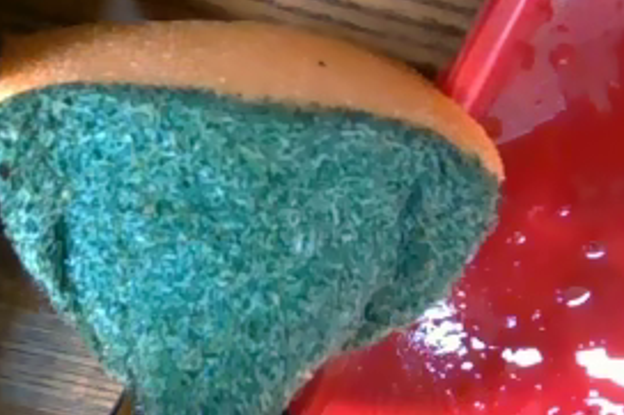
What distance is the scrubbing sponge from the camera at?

~70 mm

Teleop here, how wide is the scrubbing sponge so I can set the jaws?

~42 mm

